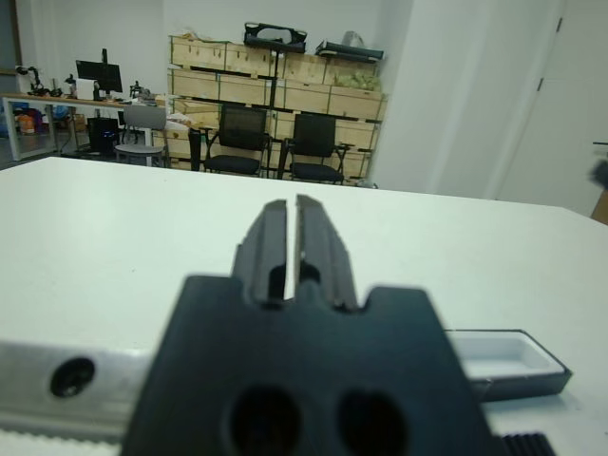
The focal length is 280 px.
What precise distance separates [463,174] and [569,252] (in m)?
2.305

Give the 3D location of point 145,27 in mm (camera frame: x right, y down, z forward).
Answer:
(-1649, -2362, 3235)

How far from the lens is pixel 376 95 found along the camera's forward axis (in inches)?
99.40

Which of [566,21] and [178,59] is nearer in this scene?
[566,21]

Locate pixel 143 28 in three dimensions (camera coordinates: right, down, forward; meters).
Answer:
(-1.674, -2.354, 3.240)

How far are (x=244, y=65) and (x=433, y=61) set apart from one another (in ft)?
5.306

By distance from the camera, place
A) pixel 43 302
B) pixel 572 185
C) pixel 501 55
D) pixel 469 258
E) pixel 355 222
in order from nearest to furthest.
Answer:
pixel 43 302, pixel 469 258, pixel 355 222, pixel 572 185, pixel 501 55

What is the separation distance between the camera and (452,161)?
244.7 centimetres

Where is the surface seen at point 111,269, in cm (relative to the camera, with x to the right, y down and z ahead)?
(-17.4, 4.0, 27.8)

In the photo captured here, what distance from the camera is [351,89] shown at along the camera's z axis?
8.269ft

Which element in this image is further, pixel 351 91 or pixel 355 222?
pixel 351 91

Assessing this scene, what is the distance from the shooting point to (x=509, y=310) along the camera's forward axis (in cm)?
30.0

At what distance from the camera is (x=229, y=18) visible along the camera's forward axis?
278.9cm

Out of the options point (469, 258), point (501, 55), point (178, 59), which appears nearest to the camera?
point (469, 258)

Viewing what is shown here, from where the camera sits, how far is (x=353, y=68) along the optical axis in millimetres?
2596

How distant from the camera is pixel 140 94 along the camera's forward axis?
120.28 inches

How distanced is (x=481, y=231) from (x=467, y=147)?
231.5 cm

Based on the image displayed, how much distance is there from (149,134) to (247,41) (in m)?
1.216

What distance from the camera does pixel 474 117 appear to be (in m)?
2.309

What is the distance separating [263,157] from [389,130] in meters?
1.147

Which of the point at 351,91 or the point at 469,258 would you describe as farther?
the point at 351,91

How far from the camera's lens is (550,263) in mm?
431

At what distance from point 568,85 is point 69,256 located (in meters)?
2.950
